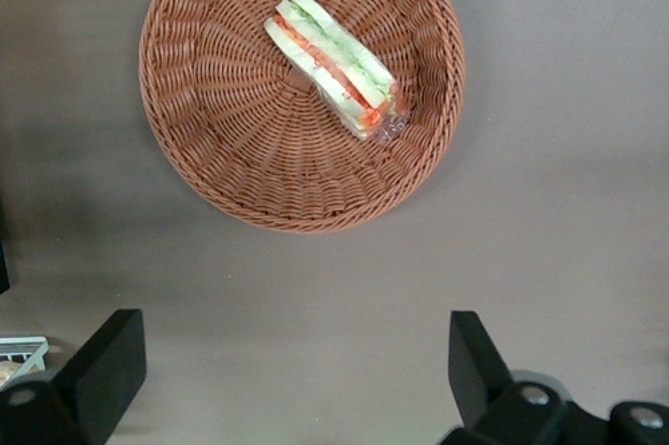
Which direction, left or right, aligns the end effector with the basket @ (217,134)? The answer is left.
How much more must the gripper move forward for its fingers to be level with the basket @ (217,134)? Looks like 14.9 inches.
